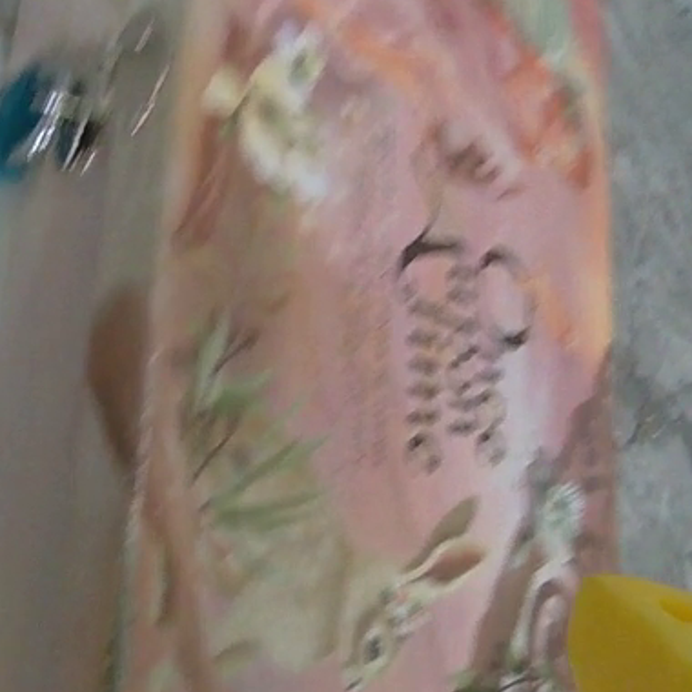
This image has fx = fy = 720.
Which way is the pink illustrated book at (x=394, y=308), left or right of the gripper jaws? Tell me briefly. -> The pink illustrated book at (x=394, y=308)? right.
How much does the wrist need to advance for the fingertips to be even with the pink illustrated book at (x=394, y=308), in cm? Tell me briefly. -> Around 6.5 centimetres forward.
